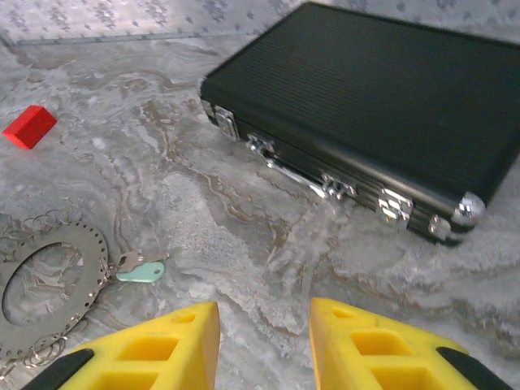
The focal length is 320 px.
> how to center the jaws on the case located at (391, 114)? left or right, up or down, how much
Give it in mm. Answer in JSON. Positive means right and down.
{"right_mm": 110, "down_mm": -20}
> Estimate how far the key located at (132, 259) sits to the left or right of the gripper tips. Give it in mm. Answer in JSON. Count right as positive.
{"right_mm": -128}
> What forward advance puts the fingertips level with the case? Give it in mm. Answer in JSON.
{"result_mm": 202}
